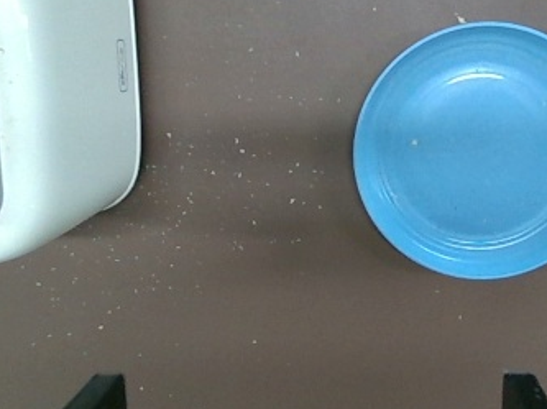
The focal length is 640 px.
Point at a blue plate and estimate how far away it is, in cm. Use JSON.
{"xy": [488, 135], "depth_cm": 49.7}
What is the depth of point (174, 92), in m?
0.501
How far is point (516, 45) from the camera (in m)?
0.475
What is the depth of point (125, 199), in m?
0.517
